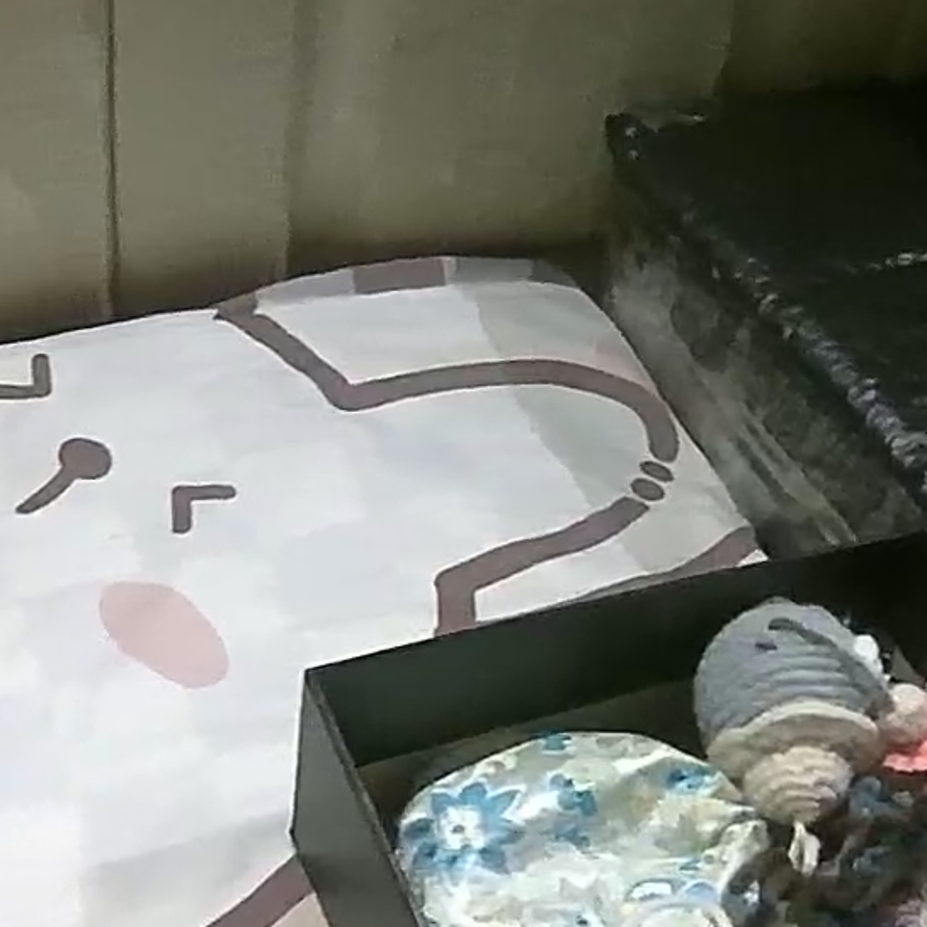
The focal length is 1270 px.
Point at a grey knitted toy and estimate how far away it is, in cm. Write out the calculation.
Location: (790, 691)
Edge pixels: (714, 637), (864, 770)
Size in pixels = sqrt((864 - 714)**2 + (770 - 637)**2) = 200 px
Real size ~ 5.4 cm
Distance = focal length * real size / size in pixels = 1270 * 5.4 / 200 = 34.3 cm
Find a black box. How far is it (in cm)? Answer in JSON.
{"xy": [393, 722], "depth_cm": 31.7}
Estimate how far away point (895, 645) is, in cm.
38.3
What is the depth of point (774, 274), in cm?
41.2
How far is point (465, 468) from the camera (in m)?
0.441
